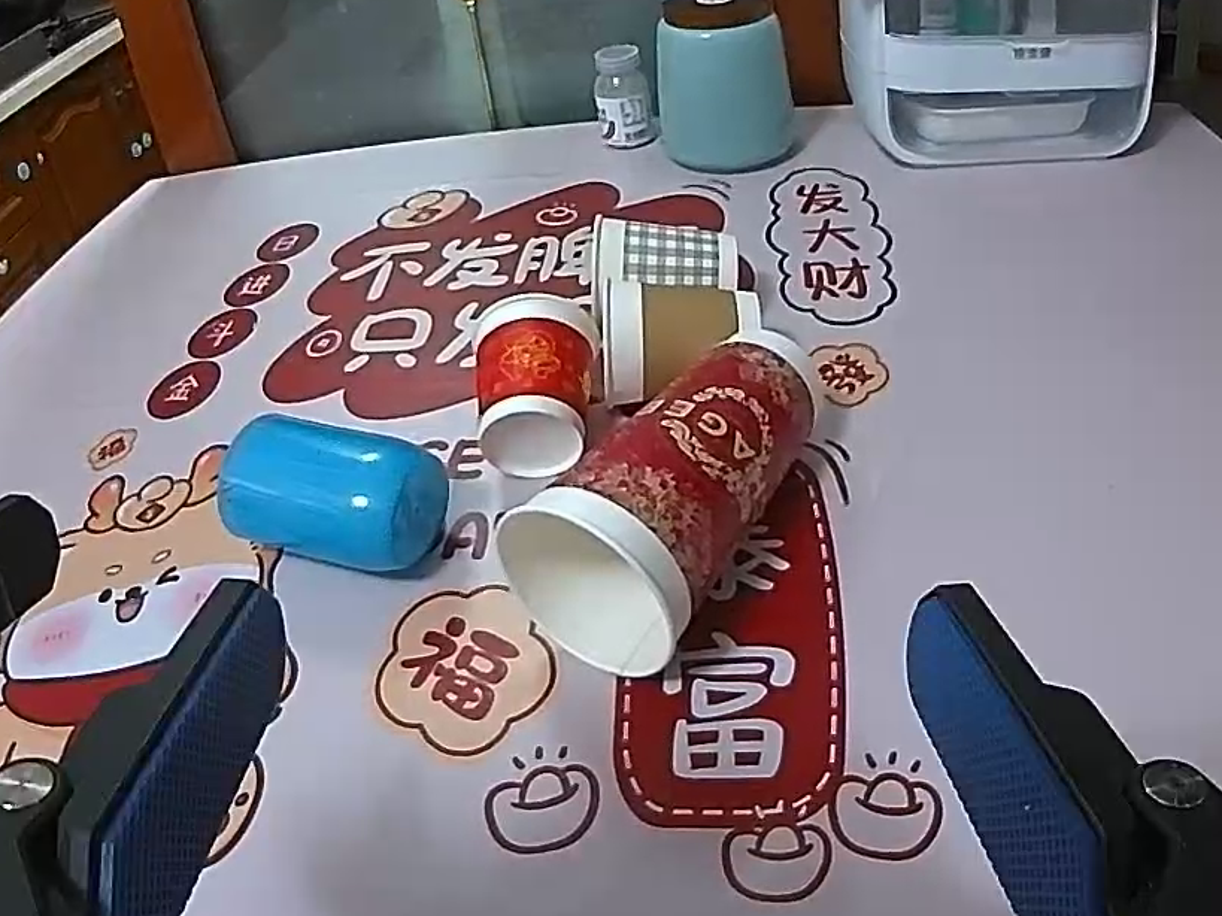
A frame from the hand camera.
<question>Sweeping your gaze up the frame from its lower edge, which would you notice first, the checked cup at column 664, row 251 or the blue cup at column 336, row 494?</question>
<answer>the blue cup</answer>
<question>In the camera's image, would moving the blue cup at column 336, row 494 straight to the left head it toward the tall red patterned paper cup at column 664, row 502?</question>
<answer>no</answer>
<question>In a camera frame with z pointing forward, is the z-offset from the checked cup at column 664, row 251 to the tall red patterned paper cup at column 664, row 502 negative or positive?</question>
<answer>negative</answer>
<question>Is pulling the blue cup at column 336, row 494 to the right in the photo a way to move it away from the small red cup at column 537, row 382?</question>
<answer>no</answer>
